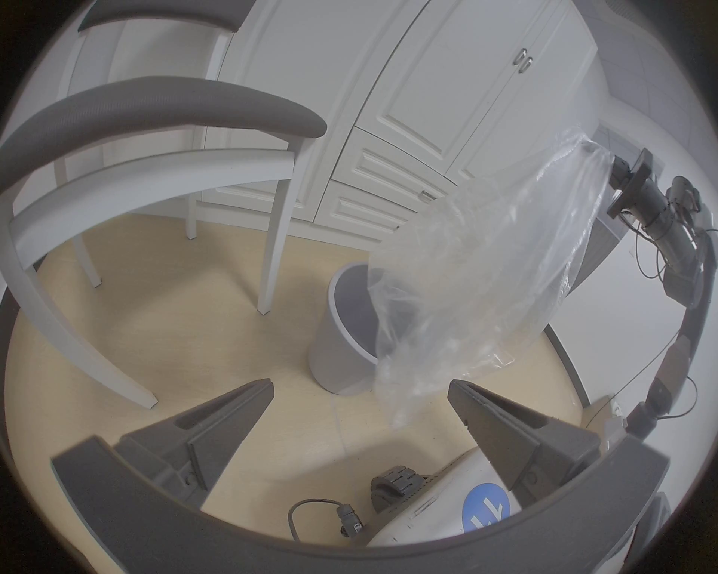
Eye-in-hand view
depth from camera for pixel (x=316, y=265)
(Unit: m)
0.674 m.
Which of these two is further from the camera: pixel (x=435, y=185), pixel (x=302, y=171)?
Pixel (x=435, y=185).
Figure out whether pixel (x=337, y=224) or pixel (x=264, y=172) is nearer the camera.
Pixel (x=264, y=172).
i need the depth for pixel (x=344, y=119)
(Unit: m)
0.442 m.
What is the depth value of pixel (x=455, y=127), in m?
0.506 m.
